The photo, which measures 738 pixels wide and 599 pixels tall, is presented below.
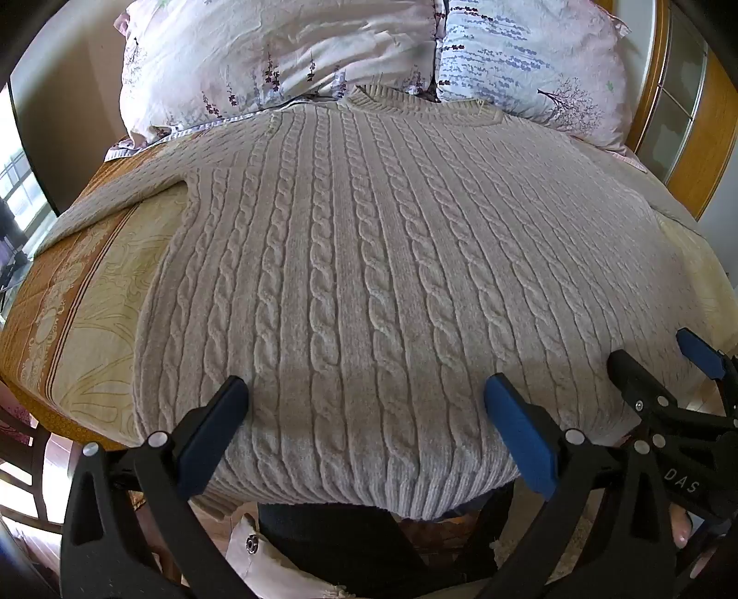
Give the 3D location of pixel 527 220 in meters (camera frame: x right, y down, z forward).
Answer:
(0.117, -0.058, 0.177)

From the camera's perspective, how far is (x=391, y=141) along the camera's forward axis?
0.242 meters

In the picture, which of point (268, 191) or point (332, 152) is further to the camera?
point (332, 152)

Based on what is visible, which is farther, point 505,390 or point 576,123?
point 576,123

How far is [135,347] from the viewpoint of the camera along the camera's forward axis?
0.359ft

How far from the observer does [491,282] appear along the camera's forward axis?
0.466 feet

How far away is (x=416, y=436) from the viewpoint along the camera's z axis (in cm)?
9.9

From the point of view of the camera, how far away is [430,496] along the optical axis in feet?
0.319

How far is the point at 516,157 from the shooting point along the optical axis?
24.1cm

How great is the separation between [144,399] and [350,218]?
153 millimetres

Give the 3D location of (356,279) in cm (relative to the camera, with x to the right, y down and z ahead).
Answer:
(-0.5, -1.1, 14.0)

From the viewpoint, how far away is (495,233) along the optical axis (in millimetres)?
166

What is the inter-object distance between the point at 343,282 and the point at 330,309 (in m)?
0.017

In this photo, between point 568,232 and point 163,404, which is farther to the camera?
point 568,232

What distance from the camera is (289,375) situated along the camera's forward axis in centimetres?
11.2

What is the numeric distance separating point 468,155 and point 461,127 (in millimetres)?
85

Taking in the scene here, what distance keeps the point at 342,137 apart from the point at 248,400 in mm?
247
